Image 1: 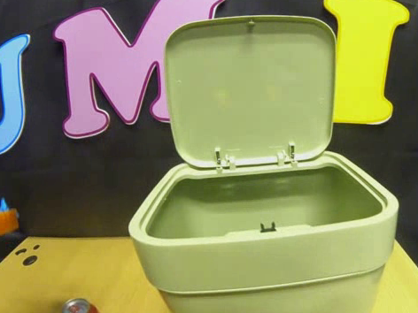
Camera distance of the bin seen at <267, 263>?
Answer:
16.3 centimeters
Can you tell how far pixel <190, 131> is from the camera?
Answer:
33.6 centimeters
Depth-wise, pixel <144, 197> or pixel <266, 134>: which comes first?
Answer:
Pixel <266, 134>
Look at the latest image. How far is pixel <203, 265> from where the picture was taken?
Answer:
16.8 centimeters
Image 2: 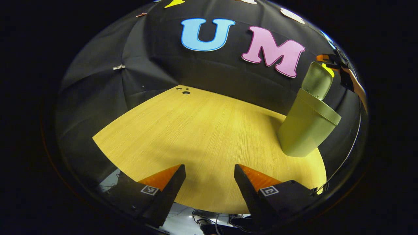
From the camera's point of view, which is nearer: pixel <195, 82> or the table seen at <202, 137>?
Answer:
The table seen at <202, 137>
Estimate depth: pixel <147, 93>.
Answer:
71.2 centimeters
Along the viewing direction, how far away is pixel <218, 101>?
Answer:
65.9 centimeters
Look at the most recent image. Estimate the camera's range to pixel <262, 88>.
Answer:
58.1 centimeters
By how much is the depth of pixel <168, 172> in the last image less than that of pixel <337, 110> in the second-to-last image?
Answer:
36.4 centimeters
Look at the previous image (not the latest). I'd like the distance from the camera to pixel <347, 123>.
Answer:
49.2 centimeters
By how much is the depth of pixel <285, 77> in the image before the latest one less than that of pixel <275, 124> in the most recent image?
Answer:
24.8 centimeters
